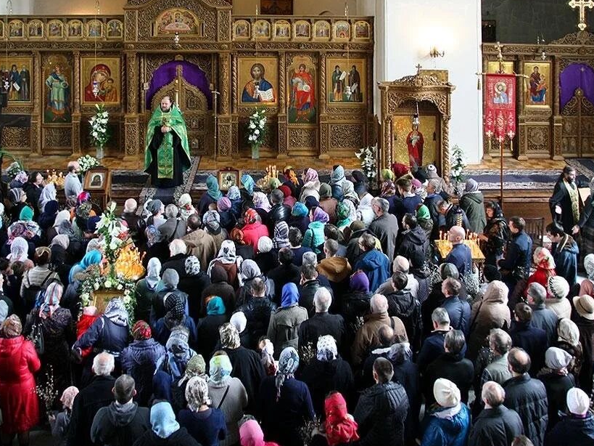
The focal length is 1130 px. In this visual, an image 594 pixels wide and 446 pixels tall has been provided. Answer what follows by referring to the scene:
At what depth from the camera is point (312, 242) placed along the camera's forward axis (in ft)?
44.6

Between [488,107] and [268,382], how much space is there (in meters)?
16.8

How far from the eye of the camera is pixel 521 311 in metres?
10.4

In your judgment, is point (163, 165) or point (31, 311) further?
point (163, 165)

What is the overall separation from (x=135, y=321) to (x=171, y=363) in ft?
7.20

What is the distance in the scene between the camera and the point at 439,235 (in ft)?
49.7

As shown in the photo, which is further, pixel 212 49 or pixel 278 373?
pixel 212 49

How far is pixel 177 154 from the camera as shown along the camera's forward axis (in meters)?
21.0

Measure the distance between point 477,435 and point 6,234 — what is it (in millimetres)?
7965

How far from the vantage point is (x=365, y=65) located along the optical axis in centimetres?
2534

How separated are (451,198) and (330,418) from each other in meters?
9.94

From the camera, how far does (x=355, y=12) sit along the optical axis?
28172 mm

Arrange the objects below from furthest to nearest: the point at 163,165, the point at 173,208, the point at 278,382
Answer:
the point at 163,165, the point at 173,208, the point at 278,382

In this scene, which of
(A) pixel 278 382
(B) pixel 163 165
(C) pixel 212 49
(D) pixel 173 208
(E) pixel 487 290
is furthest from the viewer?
(C) pixel 212 49

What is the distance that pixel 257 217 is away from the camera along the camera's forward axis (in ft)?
45.8

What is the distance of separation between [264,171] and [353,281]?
12334 millimetres

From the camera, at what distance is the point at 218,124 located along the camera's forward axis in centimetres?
2504

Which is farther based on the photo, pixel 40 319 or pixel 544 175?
pixel 544 175

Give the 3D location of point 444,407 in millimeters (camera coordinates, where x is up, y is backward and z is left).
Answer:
(-1429, -8794, -1144)

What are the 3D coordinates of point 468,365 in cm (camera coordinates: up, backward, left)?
(-120, -957, -145)

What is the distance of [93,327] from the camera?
401 inches

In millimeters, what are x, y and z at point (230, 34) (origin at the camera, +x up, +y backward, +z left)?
(4161, -24976, 1476)

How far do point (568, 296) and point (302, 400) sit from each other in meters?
5.08
